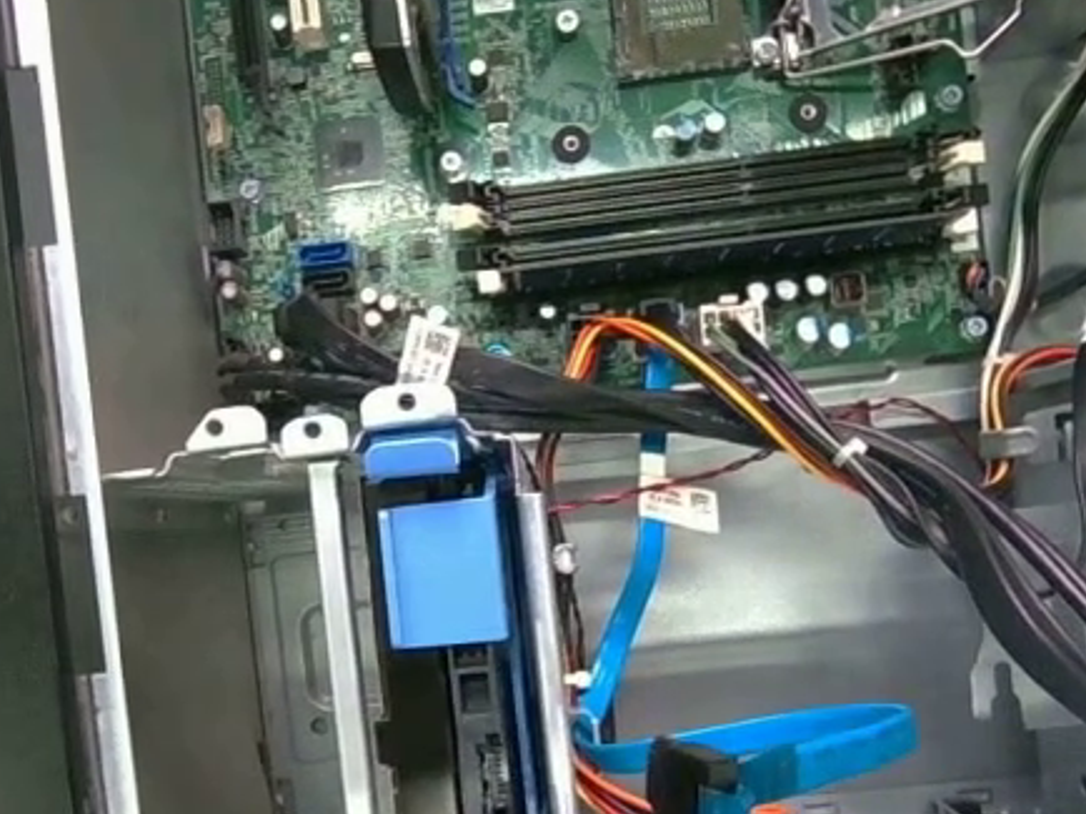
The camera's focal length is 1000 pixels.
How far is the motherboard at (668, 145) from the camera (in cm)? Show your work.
Physical size ≈ 23.8 cm
Edge pixels: (206, 145), (977, 145)
Apparent size = 977 − 206 = 771 px
Depth = focal length × physical size / apparent size = 1000 × 23.8 / 771 = 30.9 cm
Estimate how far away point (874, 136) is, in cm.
31.1
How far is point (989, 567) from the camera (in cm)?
22.3
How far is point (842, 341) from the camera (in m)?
0.31
